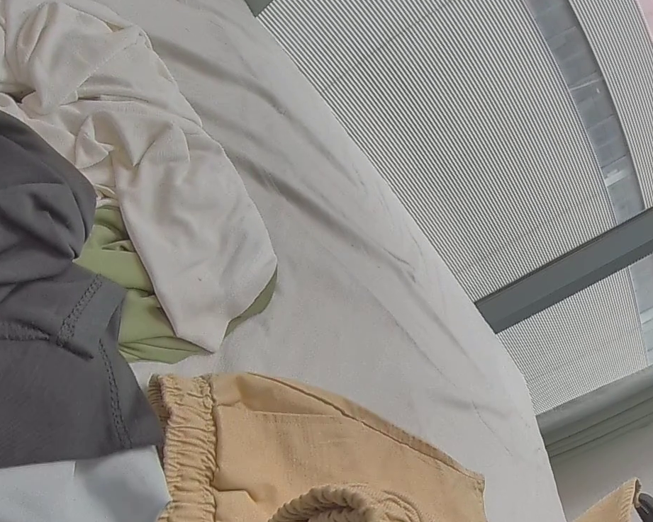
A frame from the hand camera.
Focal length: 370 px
Depth-wise, how much farther is pixel (308,377) than pixel (182,266)?
Answer:
7.2 centimetres.
Give me the depth of pixel (112,305).
Answer:
18.2 centimetres.
Please tell me whether pixel (473,395) or pixel (67,329) is farther from the camera.
Answer:
Pixel (473,395).
What's the spatial distance between pixel (112,305) and pixel (451,307)?
Answer:
84.8 centimetres.
